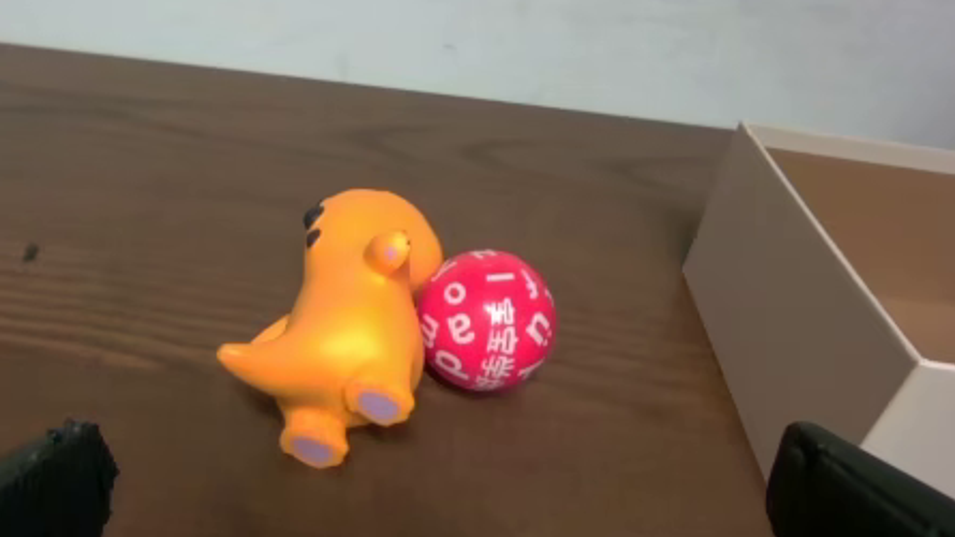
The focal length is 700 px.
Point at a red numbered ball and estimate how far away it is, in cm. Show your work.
Location: (488, 308)
Edges: (486, 252), (486, 389)
Apparent size = 389 - 252 = 137 px
Physical size ≈ 5.9 cm
Depth = focal length · physical size / apparent size = 700 · 5.9 / 137 = 30.1 cm
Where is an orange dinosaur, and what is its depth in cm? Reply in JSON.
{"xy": [333, 359], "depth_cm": 25.3}
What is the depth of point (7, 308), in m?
0.336
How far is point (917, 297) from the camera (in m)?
0.427
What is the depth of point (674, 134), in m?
0.603
